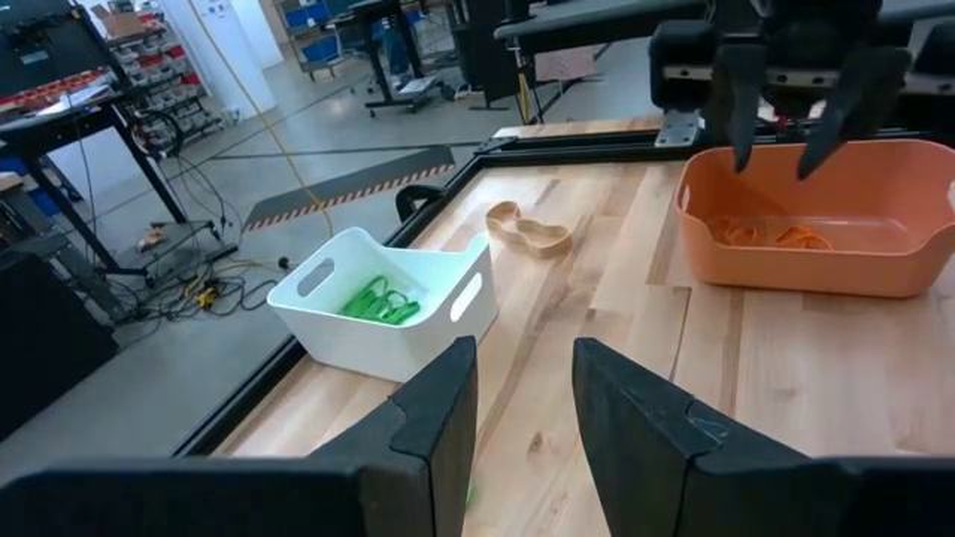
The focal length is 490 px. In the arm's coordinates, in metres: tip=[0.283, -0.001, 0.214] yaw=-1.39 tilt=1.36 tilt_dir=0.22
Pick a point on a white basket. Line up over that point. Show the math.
White basket: pixel (379, 305)
Spot straight below the gripper: below the picture
Offset right in the picture ≈ -0.168 m
Offset up in the picture ≈ 0.352 m
Picture right, in the arm's axes = (cos(yaw), sin(yaw)) = (cos(-1.39), sin(-1.39)) = (0.180, -0.984)
Picture up, in the arm's axes = (-sin(yaw), cos(yaw)) = (0.984, 0.180)
Move = offset right × picture right + offset up × picture up = -0.168 × (0.180, -0.984) + 0.352 × (0.984, 0.180) = (0.316, 0.229) m
Goal = tip + move = (0.283, -0.001) + (0.316, 0.229) = (0.599, 0.228) m
Length of the move = √(0.316² + 0.229²) = 0.390 m
Lined up to begin with (within 0.02 m)? 0.390 ≥ 0.02, so no
